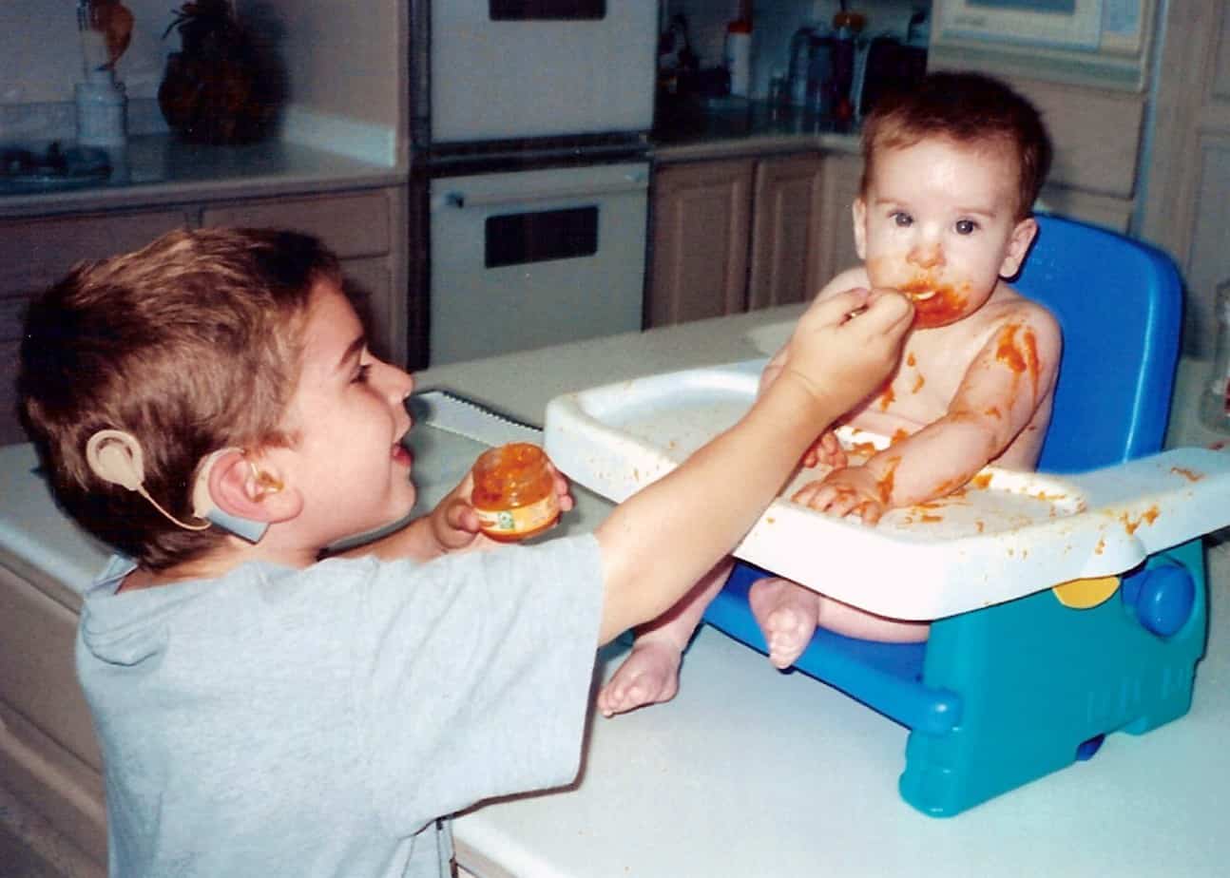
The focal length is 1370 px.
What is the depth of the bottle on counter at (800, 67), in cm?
441.4
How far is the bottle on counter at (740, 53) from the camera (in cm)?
445.3
